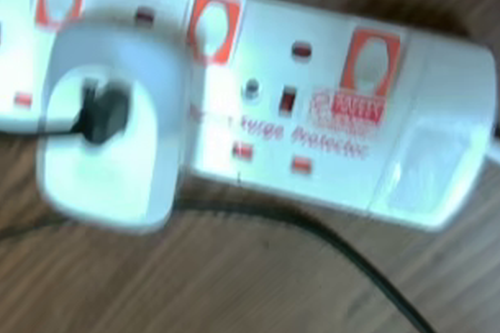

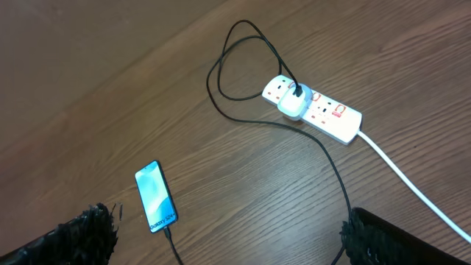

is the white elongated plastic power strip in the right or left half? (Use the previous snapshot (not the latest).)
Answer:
right
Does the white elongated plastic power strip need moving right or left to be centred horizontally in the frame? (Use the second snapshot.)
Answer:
left
